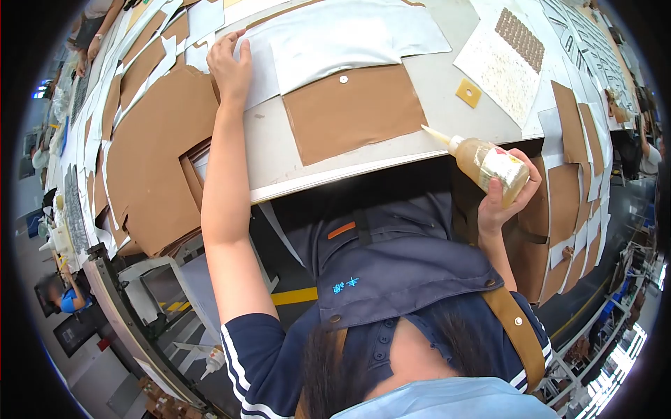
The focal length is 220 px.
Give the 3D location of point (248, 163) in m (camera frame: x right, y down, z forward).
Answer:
(-0.161, -0.073, 0.321)

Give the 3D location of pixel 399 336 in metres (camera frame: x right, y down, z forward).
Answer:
(0.062, 0.149, 0.212)

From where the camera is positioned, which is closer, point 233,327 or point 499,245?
point 233,327

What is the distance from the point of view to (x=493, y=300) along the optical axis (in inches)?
7.87

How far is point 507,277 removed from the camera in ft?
1.029

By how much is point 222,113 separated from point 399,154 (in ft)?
0.911

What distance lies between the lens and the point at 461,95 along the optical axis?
288 millimetres

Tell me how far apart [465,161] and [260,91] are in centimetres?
33.0

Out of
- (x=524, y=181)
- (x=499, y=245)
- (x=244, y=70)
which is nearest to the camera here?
(x=524, y=181)

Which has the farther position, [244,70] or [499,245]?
[499,245]

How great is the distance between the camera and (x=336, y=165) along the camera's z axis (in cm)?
31.6

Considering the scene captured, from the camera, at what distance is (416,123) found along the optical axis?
0.303 meters

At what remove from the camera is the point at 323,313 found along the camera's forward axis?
0.246 meters

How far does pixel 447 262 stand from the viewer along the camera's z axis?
0.895 feet

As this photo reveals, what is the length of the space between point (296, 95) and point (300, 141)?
0.256 feet

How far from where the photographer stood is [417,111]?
29.9 cm

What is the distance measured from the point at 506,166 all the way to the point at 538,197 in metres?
0.331

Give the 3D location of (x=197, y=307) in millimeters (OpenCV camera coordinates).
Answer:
(-470, 315, 505)

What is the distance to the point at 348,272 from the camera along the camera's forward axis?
0.992 feet

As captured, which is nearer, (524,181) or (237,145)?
(524,181)

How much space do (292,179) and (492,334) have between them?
1.116 ft

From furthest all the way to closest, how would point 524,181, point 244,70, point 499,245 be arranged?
point 499,245 > point 244,70 > point 524,181

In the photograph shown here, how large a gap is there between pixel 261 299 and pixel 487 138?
44.0 cm
